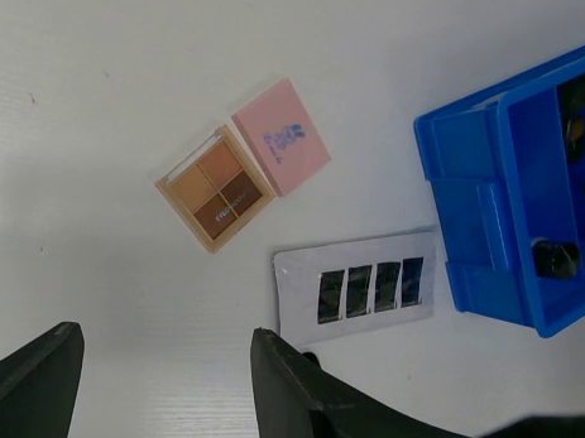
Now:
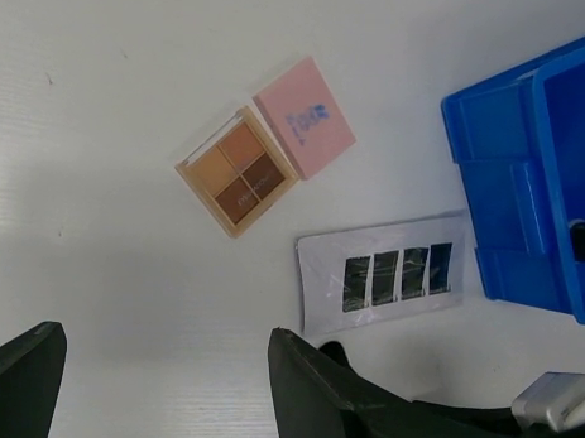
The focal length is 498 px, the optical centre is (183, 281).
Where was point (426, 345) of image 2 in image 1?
[398, 355]
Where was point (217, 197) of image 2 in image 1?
[196, 213]
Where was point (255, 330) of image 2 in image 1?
[232, 341]
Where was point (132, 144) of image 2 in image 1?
[112, 161]
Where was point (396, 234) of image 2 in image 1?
[369, 248]
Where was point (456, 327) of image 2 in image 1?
[427, 338]
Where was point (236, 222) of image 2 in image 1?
[214, 237]
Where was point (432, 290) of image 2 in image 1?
[404, 303]
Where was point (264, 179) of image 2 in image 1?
[242, 196]
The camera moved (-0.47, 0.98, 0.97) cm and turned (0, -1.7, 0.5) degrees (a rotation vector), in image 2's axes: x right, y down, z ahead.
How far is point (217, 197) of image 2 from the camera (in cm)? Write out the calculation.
Same point in image 1: (196, 213)
Lens distortion: small
With the camera's turn undone = (196, 213) rotated by (0, 1.7, -0.5) degrees = (210, 213)
Disparity in y = 213 − 197 = 16 px
Pixels from centre = 213 − 281 = -68 px
Depth = (focal length × move down − pixels from centre × move ahead) ÷ disparity = (498 × 0.98 − (-68) × 0.97) ÷ 16 = (488.04 − (-65.96)) ÷ 16 = 554 ÷ 16 = 34.6 cm
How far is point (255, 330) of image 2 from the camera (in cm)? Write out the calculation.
Same point in image 1: (232, 341)
Lens distortion: small
With the camera's turn undone = (232, 341) rotated by (0, 1.7, -0.5) degrees = (247, 341)
Disparity in y = 341 − 330 = 11 px
Pixels from centre = 341 − 281 = 60 px
Depth = (focal length × move down − pixels from centre × move ahead) ÷ disparity = (498 × 0.98 − 60 × 0.97) ÷ 11 = (488.04 − 58.2) ÷ 11 = 429.84 ÷ 11 = 39.1 cm
